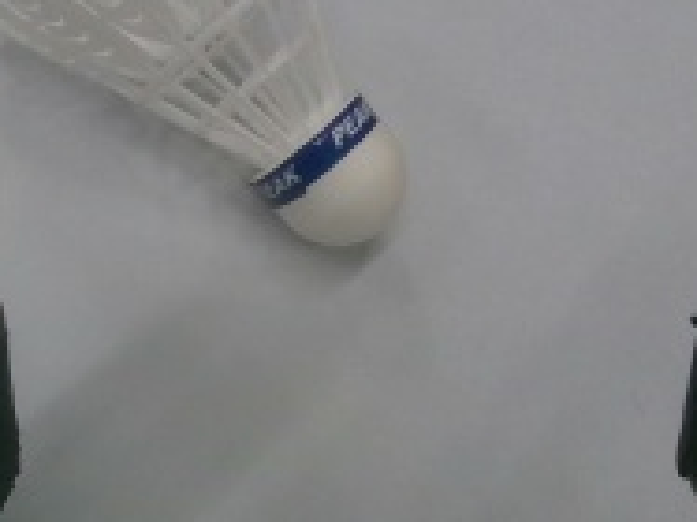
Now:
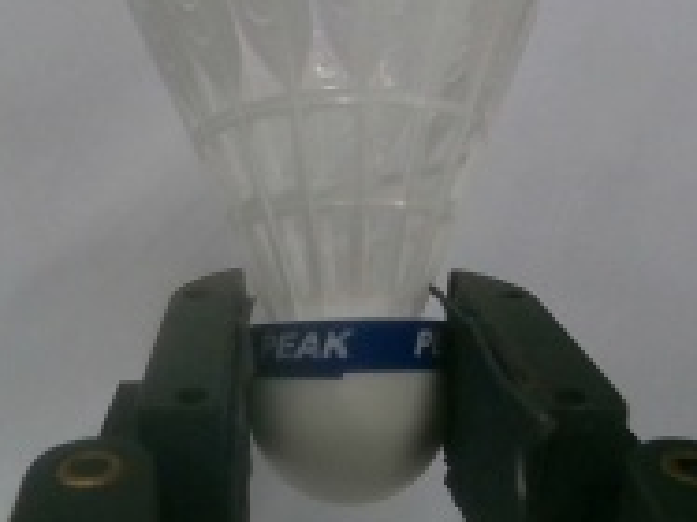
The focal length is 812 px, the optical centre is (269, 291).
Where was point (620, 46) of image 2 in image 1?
out of view
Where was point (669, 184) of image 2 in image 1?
out of view
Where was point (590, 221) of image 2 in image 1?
out of view
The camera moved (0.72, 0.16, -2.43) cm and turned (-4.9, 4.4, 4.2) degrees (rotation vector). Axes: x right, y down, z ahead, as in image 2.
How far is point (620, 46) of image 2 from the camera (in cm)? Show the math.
Same point in image 1: out of view, so can't triangulate
Depth by eye ≈ 25.9 cm
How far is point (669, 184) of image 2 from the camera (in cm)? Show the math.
Same point in image 1: out of view, so can't triangulate
Depth by eye ≈ 24.3 cm
